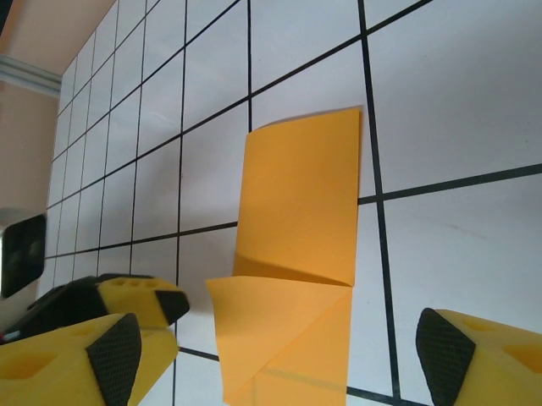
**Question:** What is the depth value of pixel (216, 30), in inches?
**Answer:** That's 12.3 inches.

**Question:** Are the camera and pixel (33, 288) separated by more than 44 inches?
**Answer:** no

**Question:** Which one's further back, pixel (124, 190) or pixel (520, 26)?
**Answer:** That's pixel (124, 190).

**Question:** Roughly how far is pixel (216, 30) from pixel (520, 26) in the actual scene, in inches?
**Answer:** About 9.7 inches apart.

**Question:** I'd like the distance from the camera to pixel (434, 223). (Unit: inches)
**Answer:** I'd estimate 6.2 inches.

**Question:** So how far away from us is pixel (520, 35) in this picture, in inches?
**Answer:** Looks like 5.6 inches.

